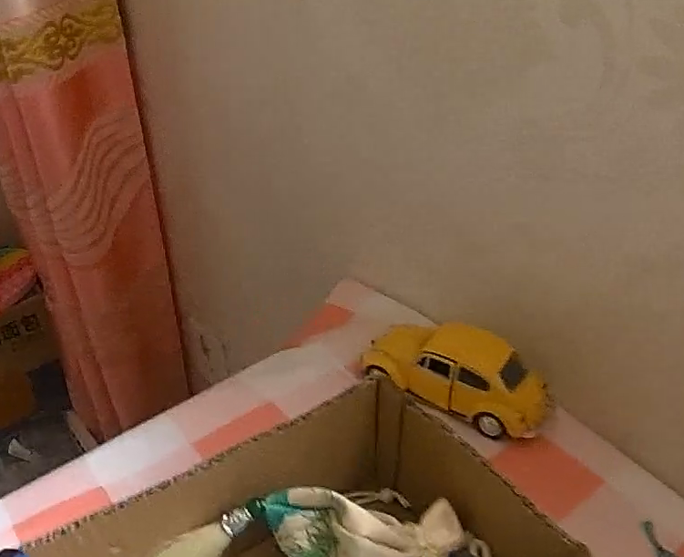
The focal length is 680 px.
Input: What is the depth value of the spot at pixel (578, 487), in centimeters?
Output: 34.1
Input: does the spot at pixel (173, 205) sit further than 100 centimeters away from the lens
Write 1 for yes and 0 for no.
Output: 0
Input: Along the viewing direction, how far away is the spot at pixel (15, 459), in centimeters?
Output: 92.3
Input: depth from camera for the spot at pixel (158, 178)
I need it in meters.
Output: 0.769
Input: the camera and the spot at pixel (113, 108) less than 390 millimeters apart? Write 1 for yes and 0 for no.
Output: 0
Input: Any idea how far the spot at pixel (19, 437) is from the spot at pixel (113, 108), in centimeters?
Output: 54.4
